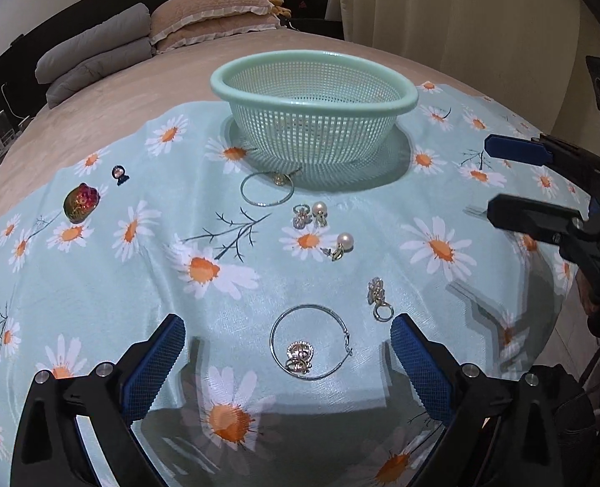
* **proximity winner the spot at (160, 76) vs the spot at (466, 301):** The spot at (466, 301)
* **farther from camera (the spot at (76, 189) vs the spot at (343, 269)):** The spot at (76, 189)
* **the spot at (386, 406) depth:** 0.114 metres
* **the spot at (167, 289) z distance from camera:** 0.144 metres
